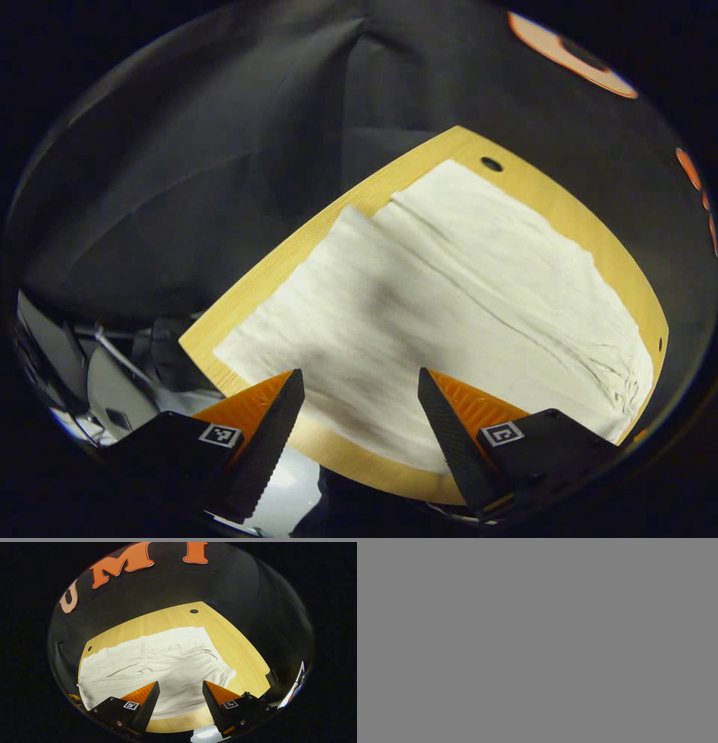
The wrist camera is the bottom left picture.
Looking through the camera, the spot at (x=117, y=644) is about 420 mm away.
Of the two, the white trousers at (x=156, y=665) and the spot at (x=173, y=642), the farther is the spot at (x=173, y=642).
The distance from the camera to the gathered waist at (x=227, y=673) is 257 mm.
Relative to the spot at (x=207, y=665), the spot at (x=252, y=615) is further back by 201 mm.
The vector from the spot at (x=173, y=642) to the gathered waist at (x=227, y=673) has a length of 252 mm.
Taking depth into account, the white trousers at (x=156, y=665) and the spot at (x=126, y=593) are 506 mm apart.
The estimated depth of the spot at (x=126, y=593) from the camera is 387 mm.
